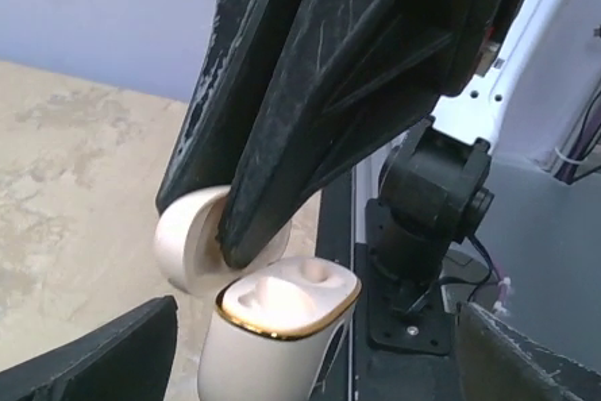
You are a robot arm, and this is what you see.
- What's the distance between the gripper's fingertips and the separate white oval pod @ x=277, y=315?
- Approximately 4.5 centimetres.
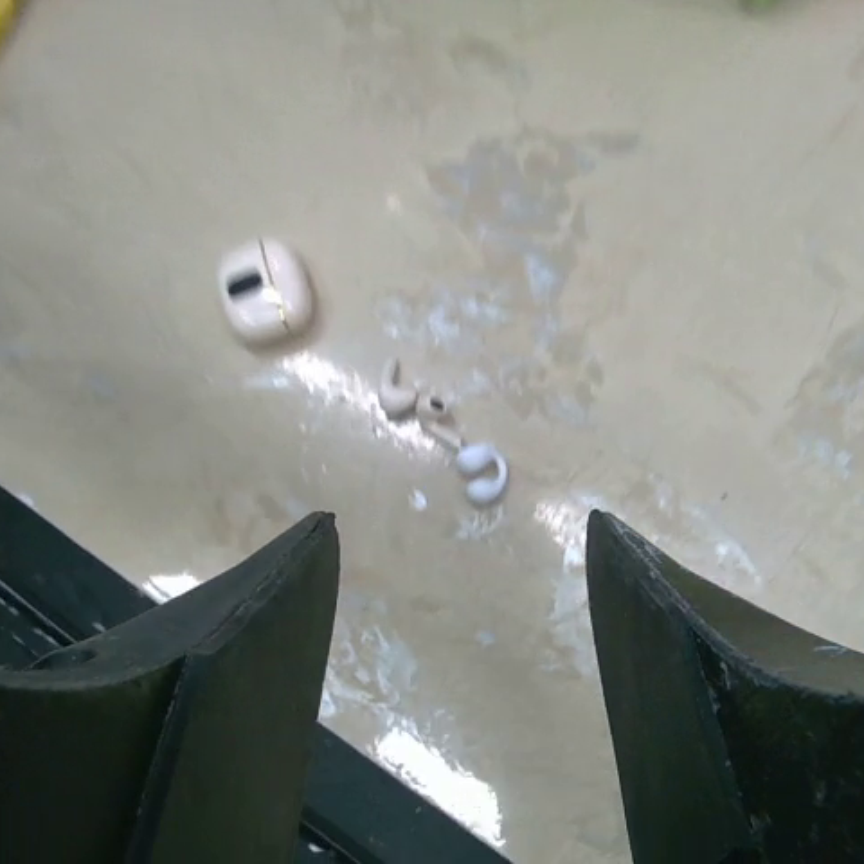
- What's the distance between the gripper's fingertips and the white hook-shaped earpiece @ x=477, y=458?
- Approximately 18.6 centimetres.
